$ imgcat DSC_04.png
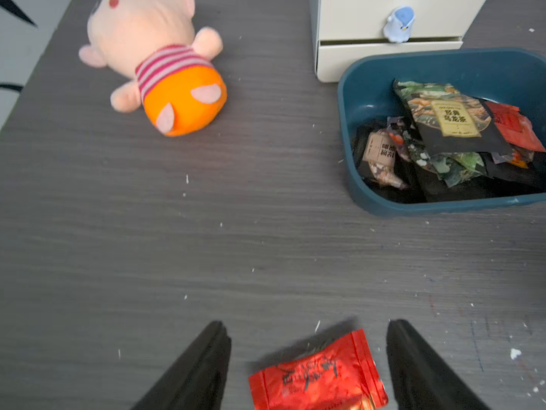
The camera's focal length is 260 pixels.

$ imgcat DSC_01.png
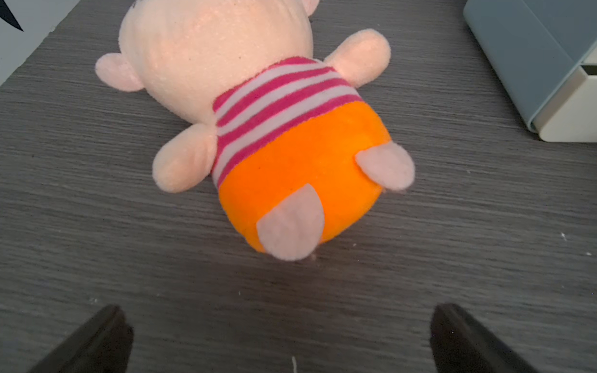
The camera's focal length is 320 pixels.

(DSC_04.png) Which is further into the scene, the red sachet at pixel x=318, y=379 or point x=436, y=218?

Point x=436, y=218.

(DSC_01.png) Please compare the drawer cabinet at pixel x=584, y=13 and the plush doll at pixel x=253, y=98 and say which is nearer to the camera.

The plush doll.

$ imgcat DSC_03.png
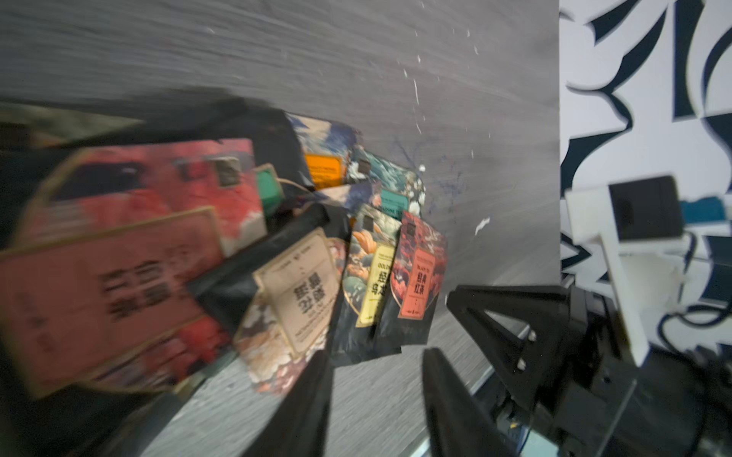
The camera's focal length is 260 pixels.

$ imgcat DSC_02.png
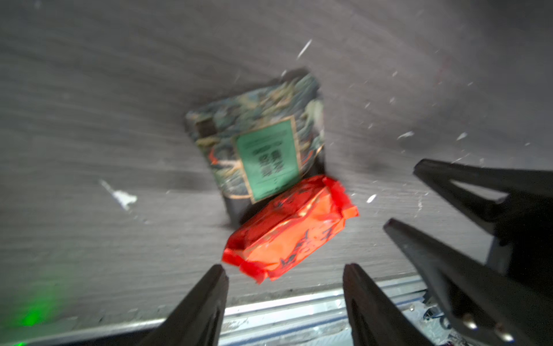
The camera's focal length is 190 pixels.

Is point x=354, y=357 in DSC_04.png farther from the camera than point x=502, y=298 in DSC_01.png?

Yes.

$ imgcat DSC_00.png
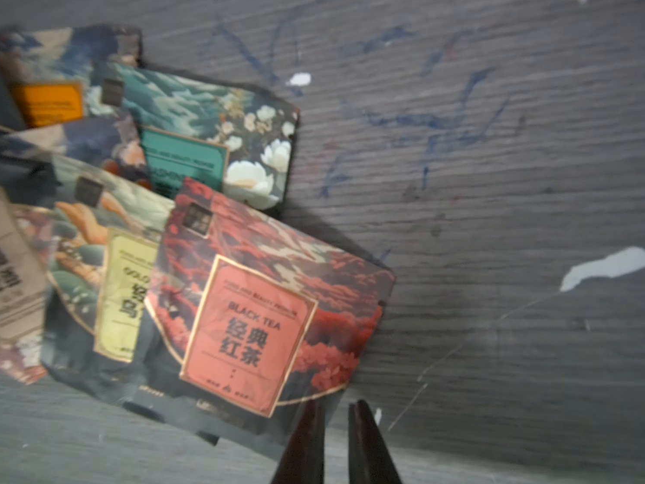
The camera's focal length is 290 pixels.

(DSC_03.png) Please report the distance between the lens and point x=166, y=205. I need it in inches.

3 inches.

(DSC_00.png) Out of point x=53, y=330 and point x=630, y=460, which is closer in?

Point x=630, y=460.

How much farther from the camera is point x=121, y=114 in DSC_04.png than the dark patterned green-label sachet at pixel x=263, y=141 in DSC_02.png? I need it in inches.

9 inches.

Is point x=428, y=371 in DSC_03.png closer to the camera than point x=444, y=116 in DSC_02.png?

Yes.

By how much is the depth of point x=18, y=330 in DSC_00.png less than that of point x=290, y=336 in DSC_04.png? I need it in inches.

5 inches.

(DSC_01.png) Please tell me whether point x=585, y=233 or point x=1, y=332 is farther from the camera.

Point x=585, y=233.

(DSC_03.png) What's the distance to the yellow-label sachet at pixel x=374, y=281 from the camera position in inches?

6 inches.

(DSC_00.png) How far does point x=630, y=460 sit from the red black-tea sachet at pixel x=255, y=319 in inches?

5 inches.

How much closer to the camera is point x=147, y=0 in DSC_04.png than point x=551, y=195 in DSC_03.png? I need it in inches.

6 inches.

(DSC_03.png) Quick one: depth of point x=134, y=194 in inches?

3 inches.

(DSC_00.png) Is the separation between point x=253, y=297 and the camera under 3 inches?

No.

